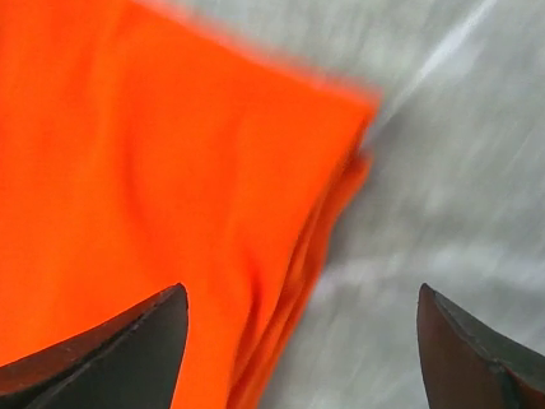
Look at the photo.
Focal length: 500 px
What's the depth to the point at (227, 391)? Answer in a sentence.
Answer:
The distance between the camera and the point at (227, 391) comes out to 0.231 metres.
In this picture, how far from the camera is the t-shirt at (93, 189)? Answer in a sentence.
Answer:
The image puts the t-shirt at (93, 189) at a depth of 0.239 metres.
If I'm looking through this camera, how far away is the point at (101, 227)? Answer in a sentence.
Answer:
From the viewpoint of this photo, the point at (101, 227) is 0.240 metres away.
Give the depth of the point at (271, 316) relative to the camera. Answer in a sentence.
Answer:
The estimated depth of the point at (271, 316) from the camera is 0.226 metres.
Report the depth value at the point at (525, 229). Answer in a sentence.
Answer:
Looking through the camera, the point at (525, 229) is about 0.210 metres away.
What's the depth to the point at (509, 305)? Answer in a sentence.
Answer:
From the lens, the point at (509, 305) is about 0.215 metres away.
